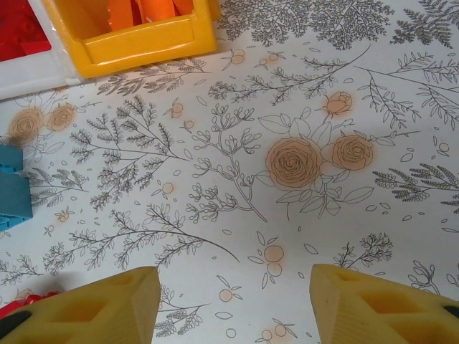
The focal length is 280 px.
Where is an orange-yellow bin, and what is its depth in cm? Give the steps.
Location: (143, 39)
Edges: (61, 39), (215, 39)
Apparent size = 215 − 61 = 154 px
True size ≈ 12.2 cm
Distance from the camera = focal length × true size / apparent size = 280 × 12.2 / 154 = 22.2 cm
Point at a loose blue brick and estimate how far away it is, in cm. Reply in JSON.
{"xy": [13, 194], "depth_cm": 23.2}
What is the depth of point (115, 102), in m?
0.256
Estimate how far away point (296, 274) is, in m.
0.181
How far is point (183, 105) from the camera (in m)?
0.238
